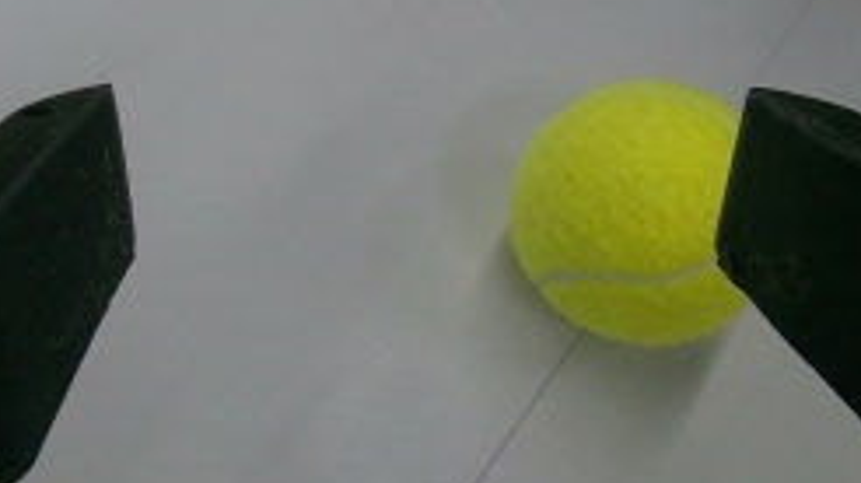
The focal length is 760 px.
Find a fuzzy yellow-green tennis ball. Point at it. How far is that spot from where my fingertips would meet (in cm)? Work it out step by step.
Where the fingertips would meet: at (411, 163), depth ≈ 10.8 cm
Fuzzy yellow-green tennis ball: at (621, 173), depth ≈ 16.8 cm
Ahead = object depth - fingertip depth = 16.8 - 10.8 = 6.0 cm
Right of the fingertips ≈ 4.9 cm
Down from the fingertips ≈ 0.0 cm
Straight-line distance = sqrt(ahead^2 + right^2 + down^2) = sqrt(6.0^2 + 4.9^2 + 0.0^2) = 7.7 cm
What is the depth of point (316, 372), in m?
0.197
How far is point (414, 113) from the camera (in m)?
0.242
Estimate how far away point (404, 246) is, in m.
0.219
